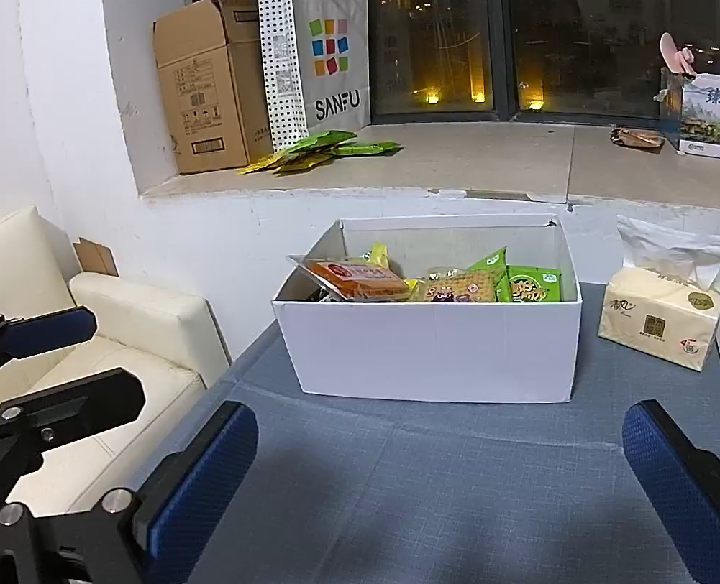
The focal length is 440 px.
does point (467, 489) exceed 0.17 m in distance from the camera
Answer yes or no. Yes
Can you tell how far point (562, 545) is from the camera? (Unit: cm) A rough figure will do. The depth is 27 cm.
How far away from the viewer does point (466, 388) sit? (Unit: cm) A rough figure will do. The camera is 41 cm from point (466, 388).
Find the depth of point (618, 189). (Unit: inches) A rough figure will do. The depth is 20 in.
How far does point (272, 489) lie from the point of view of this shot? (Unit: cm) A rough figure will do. The camera is 37 cm from point (272, 489).
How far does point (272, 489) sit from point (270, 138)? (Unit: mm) That's roughly 807 mm.
